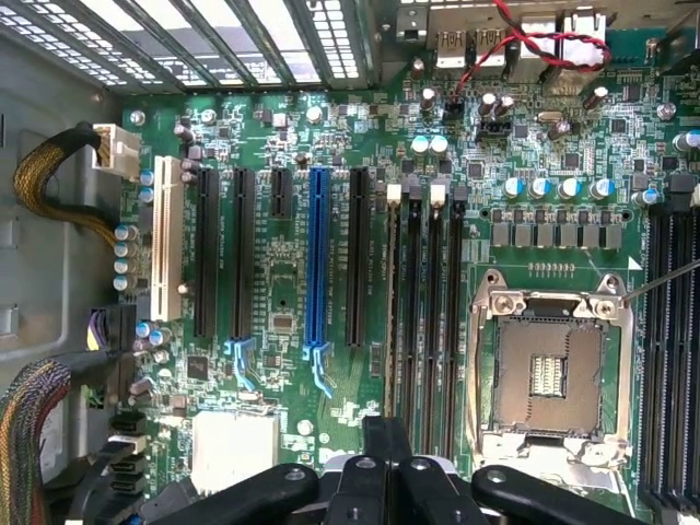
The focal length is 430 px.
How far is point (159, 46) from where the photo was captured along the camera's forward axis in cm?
18.7

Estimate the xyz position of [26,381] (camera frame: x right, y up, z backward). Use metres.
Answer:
(-0.124, -0.044, -0.164)

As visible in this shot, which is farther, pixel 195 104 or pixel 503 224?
pixel 195 104

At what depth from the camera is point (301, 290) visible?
0.229 m

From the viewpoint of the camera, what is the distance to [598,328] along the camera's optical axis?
0.680 ft

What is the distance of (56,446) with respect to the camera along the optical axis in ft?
0.713

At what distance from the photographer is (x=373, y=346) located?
22.4 cm

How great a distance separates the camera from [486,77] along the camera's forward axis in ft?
0.699

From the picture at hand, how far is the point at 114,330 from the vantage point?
22.3 centimetres

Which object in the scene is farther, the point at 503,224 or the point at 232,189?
the point at 232,189

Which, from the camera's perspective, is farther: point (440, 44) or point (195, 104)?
point (195, 104)

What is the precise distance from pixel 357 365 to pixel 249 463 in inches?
3.03

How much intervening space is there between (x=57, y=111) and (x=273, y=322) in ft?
0.487

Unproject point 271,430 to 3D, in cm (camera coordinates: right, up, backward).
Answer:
(-4.0, -8.5, -22.4)

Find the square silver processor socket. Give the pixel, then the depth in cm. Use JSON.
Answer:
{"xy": [547, 371], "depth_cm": 21.2}

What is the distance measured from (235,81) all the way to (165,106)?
4.6 centimetres

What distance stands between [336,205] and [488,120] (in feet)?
0.281

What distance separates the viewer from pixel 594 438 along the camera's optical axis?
0.207 metres
